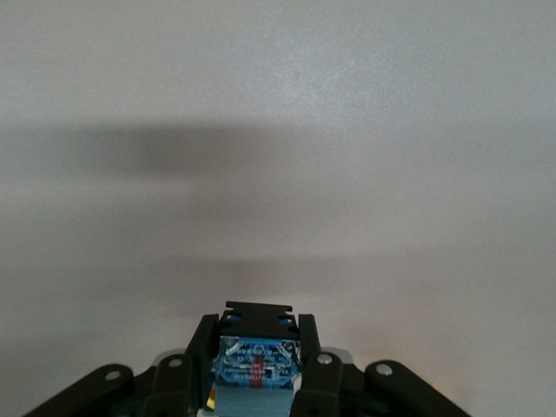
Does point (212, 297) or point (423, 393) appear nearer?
point (423, 393)

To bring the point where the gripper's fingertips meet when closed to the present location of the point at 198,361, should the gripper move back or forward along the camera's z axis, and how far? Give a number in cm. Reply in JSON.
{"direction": "back", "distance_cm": 4.2}

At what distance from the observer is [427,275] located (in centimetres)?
24.0

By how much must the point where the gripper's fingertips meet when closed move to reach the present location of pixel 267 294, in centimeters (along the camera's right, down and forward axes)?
(0.2, 0.0, 7.1)

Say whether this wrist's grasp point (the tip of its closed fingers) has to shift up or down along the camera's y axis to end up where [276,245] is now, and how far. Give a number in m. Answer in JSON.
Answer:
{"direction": "up", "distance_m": 0.036}

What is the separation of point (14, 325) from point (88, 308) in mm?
51

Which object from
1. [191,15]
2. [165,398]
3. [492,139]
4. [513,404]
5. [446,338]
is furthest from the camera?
[513,404]

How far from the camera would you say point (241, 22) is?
18.7cm

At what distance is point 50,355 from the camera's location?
235mm

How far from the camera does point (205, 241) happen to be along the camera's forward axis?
0.724ft

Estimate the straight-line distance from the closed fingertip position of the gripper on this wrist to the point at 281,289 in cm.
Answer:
7.2

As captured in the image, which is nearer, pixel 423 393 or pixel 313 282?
pixel 423 393

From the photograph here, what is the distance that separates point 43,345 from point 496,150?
0.335 metres

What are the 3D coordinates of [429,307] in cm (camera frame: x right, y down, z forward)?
(11.1, 7.2, 24.8)

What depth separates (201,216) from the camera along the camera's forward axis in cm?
21.6

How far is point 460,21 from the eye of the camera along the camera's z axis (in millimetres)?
195

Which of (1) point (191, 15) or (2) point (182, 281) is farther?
(2) point (182, 281)

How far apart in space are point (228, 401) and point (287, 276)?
0.107m

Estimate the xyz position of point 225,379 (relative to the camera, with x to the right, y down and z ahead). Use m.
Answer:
(-0.022, 0.068, 0.133)

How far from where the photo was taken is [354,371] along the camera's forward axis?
0.117 metres

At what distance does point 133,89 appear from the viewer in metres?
0.192

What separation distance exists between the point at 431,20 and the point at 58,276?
282 mm

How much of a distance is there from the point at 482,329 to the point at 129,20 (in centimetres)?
31.8

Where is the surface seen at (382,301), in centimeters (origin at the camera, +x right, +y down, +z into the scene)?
(7.4, 6.7, 24.3)

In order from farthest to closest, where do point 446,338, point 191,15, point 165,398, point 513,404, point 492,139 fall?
point 513,404 > point 446,338 > point 492,139 > point 191,15 > point 165,398

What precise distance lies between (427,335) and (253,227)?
159 mm

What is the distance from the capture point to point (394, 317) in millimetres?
248
